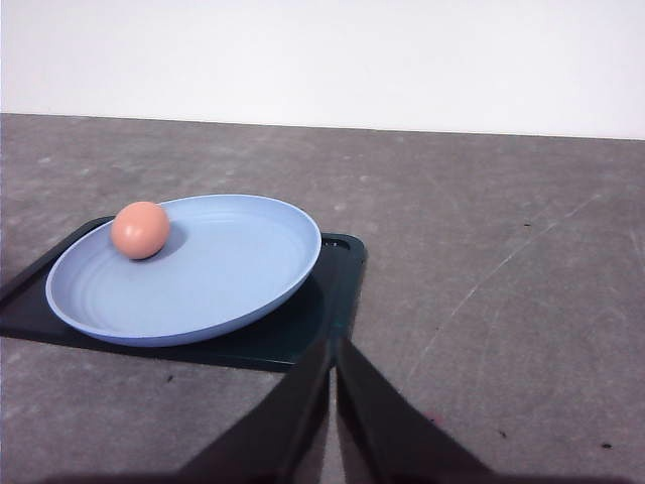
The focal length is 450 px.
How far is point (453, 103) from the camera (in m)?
0.679
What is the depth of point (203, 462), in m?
0.068
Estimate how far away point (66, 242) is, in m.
0.407
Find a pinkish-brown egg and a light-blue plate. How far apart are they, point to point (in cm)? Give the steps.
Pinkish-brown egg: at (139, 232), depth ~ 36.4 cm
Light-blue plate: at (238, 252), depth ~ 38.9 cm
Gap in the image plane ~ 7.5 cm
Depth gap = 38.9 - 36.4 = 2.5 cm
Straight-line distance = sqrt(gap in the image plane**2 + depth gap**2) = sqrt(7.5**2 + 2.5**2) = 7.9 cm
